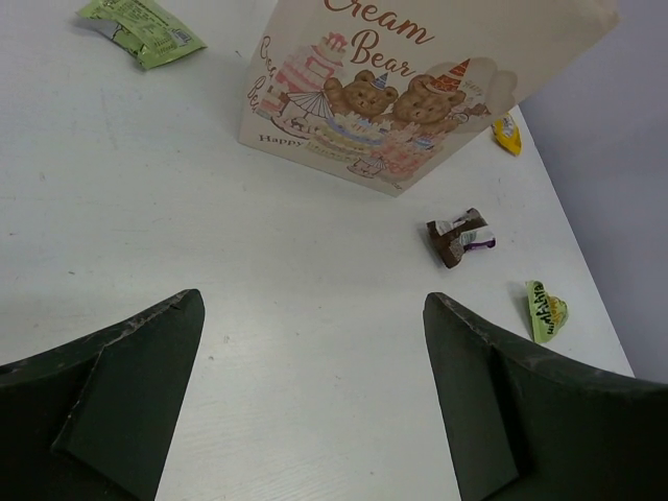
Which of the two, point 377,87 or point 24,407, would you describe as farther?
point 377,87

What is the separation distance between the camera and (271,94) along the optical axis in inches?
14.42

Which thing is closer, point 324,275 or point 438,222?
point 324,275

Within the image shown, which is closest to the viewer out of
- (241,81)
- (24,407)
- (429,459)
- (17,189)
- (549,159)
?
(24,407)

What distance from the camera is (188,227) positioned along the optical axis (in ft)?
1.184

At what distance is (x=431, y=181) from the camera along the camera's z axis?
564mm

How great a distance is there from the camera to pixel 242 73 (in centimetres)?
46.2

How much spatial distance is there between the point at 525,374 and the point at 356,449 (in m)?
0.322

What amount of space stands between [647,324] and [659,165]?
259 mm

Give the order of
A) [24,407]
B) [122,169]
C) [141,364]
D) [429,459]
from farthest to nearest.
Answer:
[429,459] → [122,169] → [141,364] → [24,407]

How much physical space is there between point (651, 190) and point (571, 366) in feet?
2.520

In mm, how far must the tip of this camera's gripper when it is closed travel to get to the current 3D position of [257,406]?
217

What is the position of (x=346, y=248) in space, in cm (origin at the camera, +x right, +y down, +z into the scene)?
(2.1, -0.6, 44.2)

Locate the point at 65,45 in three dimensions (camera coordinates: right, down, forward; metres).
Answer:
(-0.236, -0.189, 0.367)

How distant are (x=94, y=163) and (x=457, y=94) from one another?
0.312 meters

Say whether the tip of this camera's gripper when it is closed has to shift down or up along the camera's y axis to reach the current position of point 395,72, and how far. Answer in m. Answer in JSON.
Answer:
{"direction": "up", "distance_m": 0.162}

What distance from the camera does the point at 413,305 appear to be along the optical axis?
0.460 meters

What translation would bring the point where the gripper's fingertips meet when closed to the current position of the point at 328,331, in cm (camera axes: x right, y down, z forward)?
(0.7, 5.7, 24.2)

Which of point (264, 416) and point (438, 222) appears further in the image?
point (438, 222)

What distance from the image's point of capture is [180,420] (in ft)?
0.984

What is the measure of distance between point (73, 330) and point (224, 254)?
0.131 meters

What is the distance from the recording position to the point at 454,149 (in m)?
0.428

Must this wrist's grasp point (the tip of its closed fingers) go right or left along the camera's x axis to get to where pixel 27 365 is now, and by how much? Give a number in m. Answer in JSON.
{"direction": "left", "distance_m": 0.054}

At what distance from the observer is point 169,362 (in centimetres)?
12.0

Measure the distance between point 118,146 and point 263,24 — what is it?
27.0 centimetres

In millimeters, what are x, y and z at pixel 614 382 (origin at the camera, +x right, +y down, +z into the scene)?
(47, 21, 67)

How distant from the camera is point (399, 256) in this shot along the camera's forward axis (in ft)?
1.568
